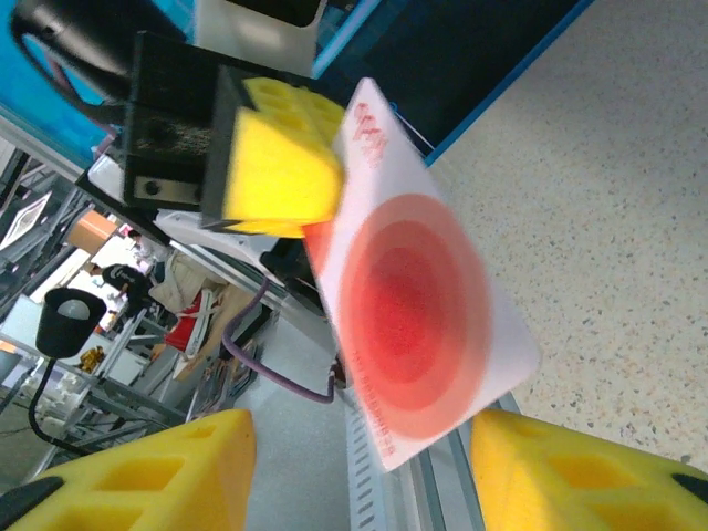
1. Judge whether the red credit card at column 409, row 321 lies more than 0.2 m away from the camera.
No.
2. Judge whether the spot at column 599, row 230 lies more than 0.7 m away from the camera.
No.
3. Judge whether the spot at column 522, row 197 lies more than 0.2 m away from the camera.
Yes.
